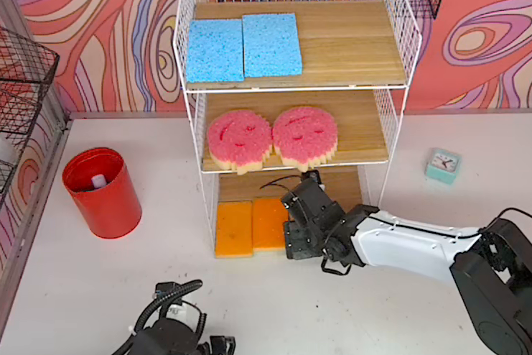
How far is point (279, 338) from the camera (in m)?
0.888
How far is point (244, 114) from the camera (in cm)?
83.9
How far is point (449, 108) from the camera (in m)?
1.282
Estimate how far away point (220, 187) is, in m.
1.072
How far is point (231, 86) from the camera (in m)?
0.696
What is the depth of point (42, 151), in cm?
120.4
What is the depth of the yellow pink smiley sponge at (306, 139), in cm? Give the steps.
Physical size ≈ 10.0 cm
Edges: (273, 139), (338, 139)
Size in pixels = 338 − 273 = 65 px
Focal length ≈ 530 px
Depth = focal length × physical size / size in pixels = 530 × 10.0 / 65 = 81.5 cm
